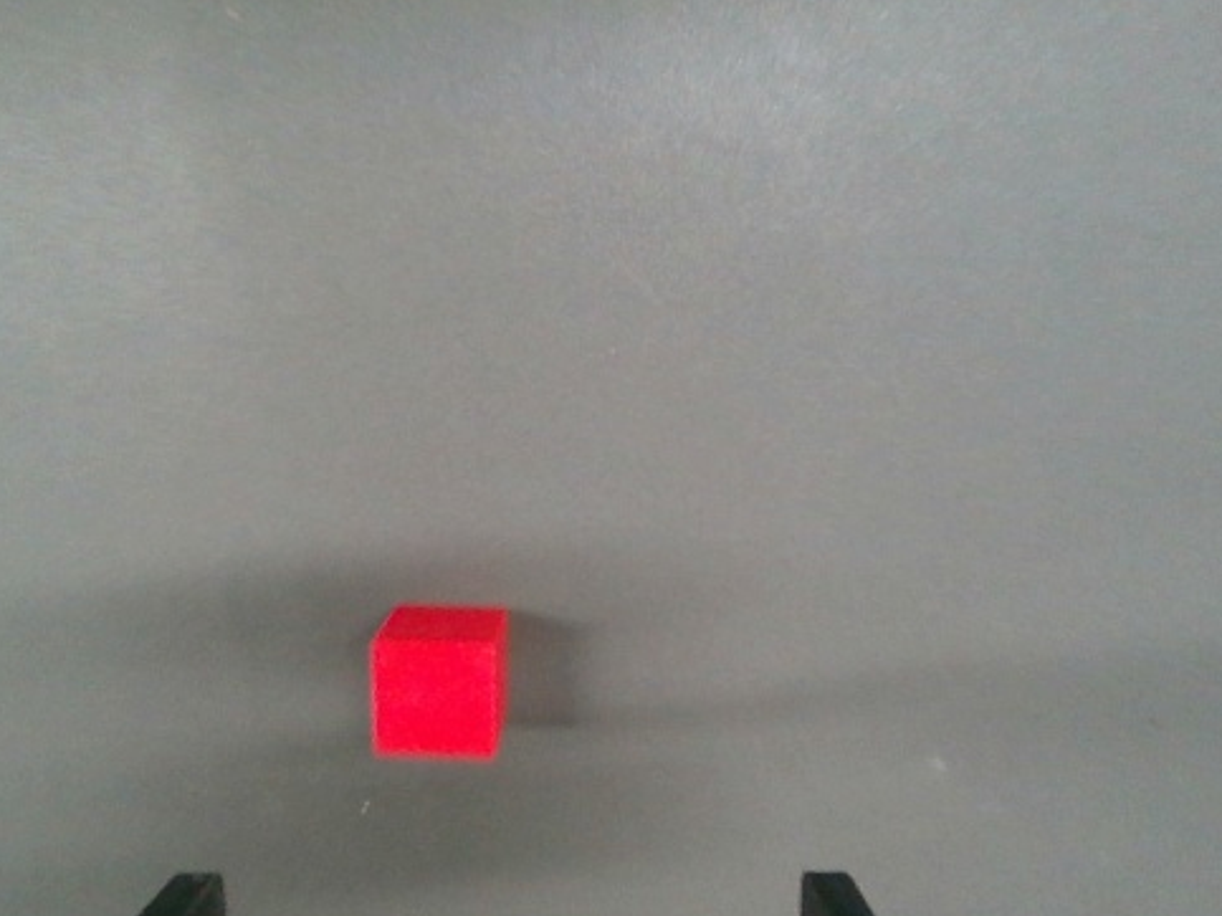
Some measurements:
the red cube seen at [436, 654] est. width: 3.7 cm
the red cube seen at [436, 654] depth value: 26.6 cm
